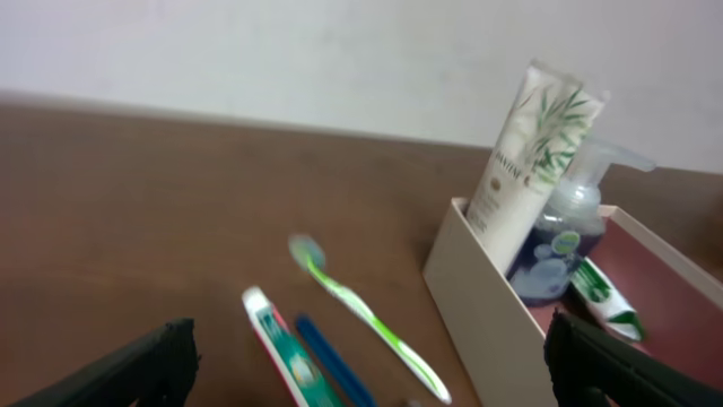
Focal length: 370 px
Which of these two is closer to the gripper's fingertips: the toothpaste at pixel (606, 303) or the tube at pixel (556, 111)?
the tube
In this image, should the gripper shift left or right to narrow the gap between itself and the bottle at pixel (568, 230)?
right
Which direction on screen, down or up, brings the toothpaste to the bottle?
up
